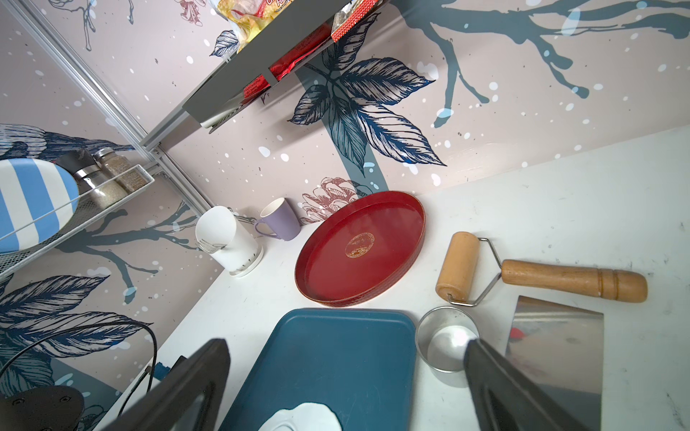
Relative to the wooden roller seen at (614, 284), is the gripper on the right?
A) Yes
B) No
B
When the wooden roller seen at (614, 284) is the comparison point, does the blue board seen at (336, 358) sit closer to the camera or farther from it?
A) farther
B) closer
A
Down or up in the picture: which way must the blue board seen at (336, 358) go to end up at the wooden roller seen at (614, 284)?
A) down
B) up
B
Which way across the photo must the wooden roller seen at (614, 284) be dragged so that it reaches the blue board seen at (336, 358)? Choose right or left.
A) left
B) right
A
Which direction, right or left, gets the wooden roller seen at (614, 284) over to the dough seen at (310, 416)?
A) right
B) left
B
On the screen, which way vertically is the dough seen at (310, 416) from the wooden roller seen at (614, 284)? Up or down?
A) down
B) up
A
